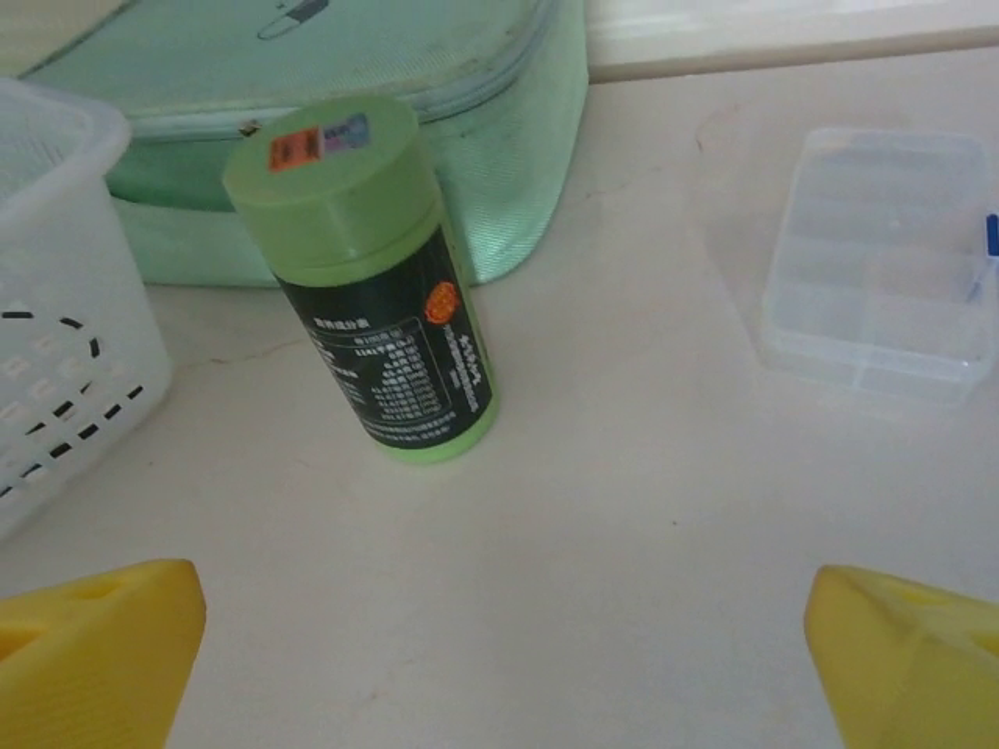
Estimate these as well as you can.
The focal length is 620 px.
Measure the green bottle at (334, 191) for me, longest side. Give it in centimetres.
Around 11.1 centimetres, longest side.
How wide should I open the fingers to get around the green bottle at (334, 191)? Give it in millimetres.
46 millimetres, roughly.
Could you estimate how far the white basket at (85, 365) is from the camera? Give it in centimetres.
That's 21.4 centimetres.
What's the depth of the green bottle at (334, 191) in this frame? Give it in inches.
It's 5.2 inches away.
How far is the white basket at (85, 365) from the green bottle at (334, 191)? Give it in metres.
The distance is about 0.141 metres.
